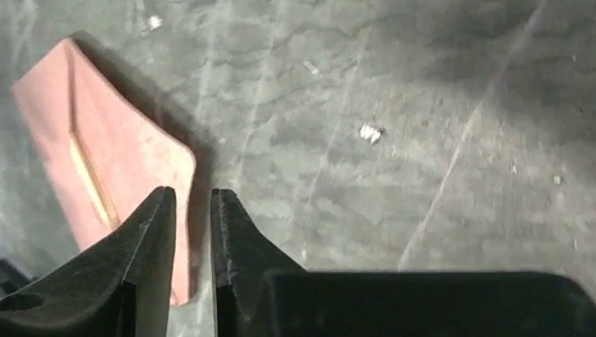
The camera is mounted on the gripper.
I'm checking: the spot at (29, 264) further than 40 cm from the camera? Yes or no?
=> yes
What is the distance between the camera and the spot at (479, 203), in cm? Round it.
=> 17 cm
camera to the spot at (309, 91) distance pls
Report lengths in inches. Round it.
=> 8 in
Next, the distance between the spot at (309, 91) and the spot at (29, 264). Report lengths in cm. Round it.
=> 41 cm
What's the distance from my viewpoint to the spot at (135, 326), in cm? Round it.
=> 8 cm
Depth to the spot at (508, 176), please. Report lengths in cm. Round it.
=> 16 cm
